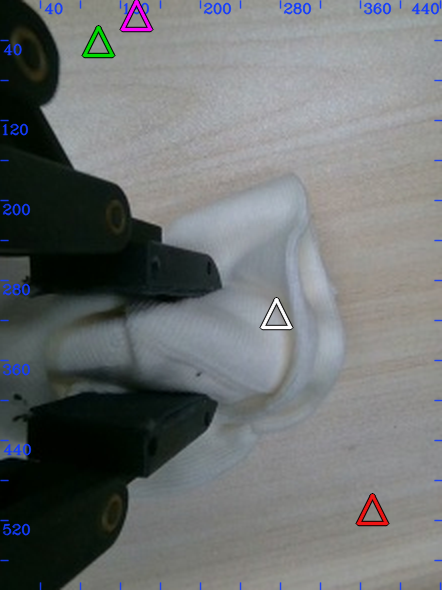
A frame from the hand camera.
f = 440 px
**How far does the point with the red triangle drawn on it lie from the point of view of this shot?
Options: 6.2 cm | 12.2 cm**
12.2 cm

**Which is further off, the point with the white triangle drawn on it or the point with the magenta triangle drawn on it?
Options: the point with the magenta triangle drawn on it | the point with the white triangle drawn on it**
the point with the magenta triangle drawn on it

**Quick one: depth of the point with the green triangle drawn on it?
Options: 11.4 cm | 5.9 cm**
11.4 cm

